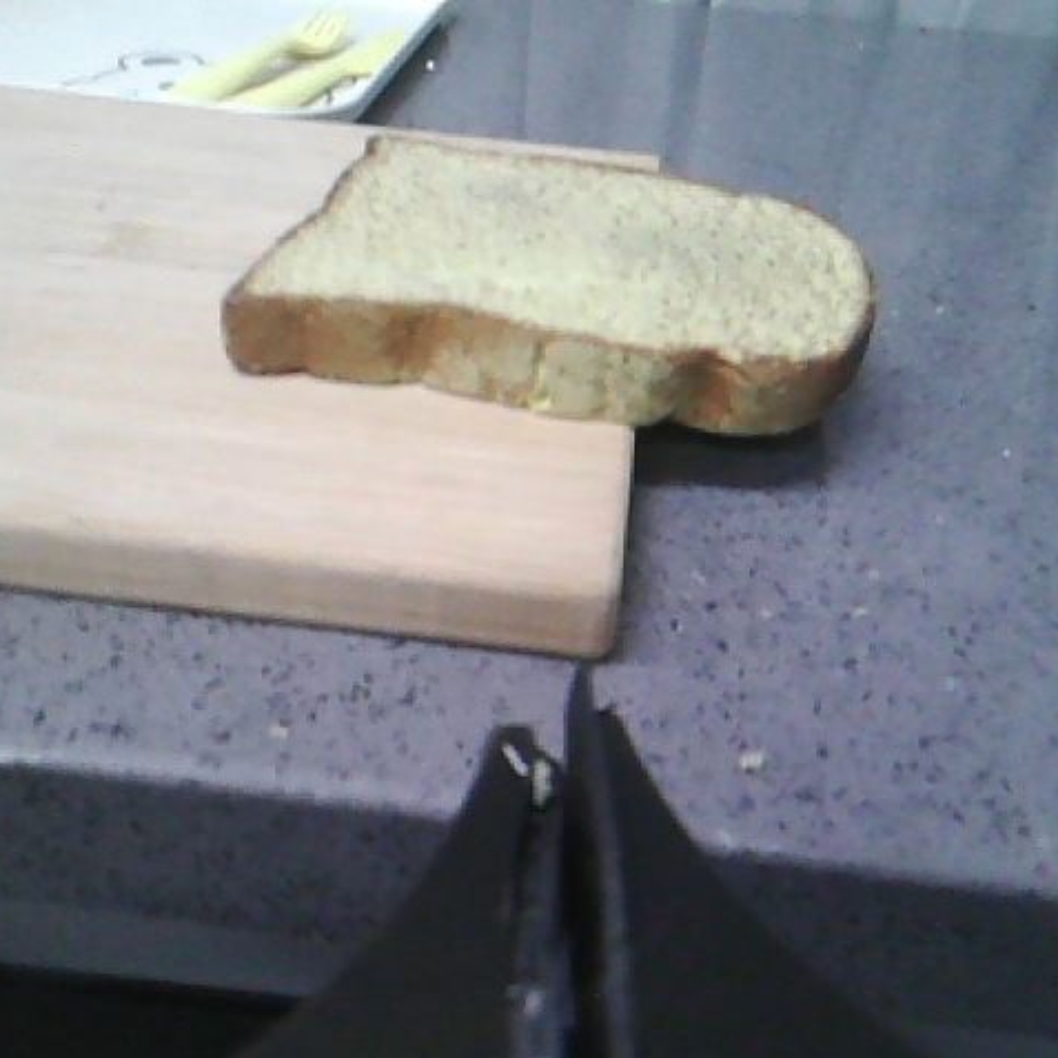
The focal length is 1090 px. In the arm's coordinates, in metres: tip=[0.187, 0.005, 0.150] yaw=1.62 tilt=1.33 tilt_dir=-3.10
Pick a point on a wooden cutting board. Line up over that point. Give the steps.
Wooden cutting board: at (49, 426)
Where the gripper would land: (551, 1050)
Error right in the picture: about -0.103 m
Error up in the picture: about 0.117 m
Picture right, in the arm's axes = (cos(yaw), sin(yaw)) = (cos(1.62), sin(1.62)) = (-0.049, 0.999)
Picture up, in the arm's axes = (-sin(yaw), cos(yaw)) = (-0.999, -0.049)
Move = error right * picture right + error up * picture up = -0.103 * (-0.049, 0.999) + 0.117 * (-0.999, -0.049) = (-0.112, -0.109) m
New position = tip + move = (0.187, 0.005) + (-0.112, -0.109) = (0.075, -0.104) m
Length of the move = sqrt((-0.112)^2 + (-0.109)^2) = 0.156 m
Lined up already (within 0.02 m)? 0.156 >= 0.02, so no
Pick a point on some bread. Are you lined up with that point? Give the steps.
Bread: at (557, 287)
Where the gripper would land: (551, 1050)
Error right in the picture: about 0.001 m
Error up in the picture: about 0.162 m
Picture right, in the arm's axes = (cos(yaw), sin(yaw)) = (cos(1.62), sin(1.62)) = (-0.049, 0.999)
Picture up, in the arm's axes = (-sin(yaw), cos(yaw)) = (-0.999, -0.049)
Move = error right * picture right + error up * picture up = 0.001 * (-0.049, 0.999) + 0.162 * (-0.999, -0.049) = (-0.162, -0.007) m
New position = tip + move = (0.187, 0.005) + (-0.162, -0.007) = (0.025, -0.002) m
Length of the move = sqrt((-0.162)^2 + (-0.007)^2) = 0.162 m
Lined up (within 0.02 m)? 0.162 >= 0.02, so no
